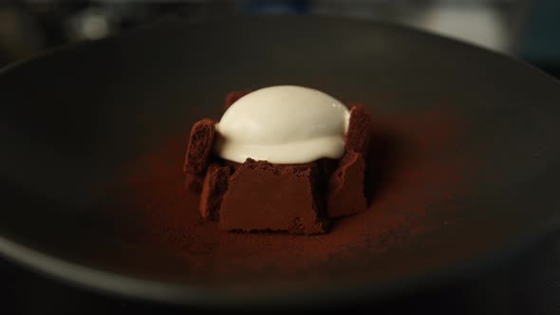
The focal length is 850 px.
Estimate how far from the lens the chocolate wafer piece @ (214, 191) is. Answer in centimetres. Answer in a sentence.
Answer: Measured from the camera, the chocolate wafer piece @ (214, 191) is 36 cm away.
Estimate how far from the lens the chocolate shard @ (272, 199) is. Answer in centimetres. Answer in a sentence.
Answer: Measured from the camera, the chocolate shard @ (272, 199) is 35 cm away.
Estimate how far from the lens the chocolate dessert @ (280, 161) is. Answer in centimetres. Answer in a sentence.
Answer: Measured from the camera, the chocolate dessert @ (280, 161) is 37 cm away.
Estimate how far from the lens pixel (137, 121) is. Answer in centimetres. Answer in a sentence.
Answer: Measured from the camera, pixel (137, 121) is 41 cm away.
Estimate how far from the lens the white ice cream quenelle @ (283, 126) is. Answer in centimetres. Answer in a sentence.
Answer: Measured from the camera, the white ice cream quenelle @ (283, 126) is 37 cm away.
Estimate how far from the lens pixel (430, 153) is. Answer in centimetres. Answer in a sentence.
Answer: Measured from the camera, pixel (430, 153) is 39 cm away.
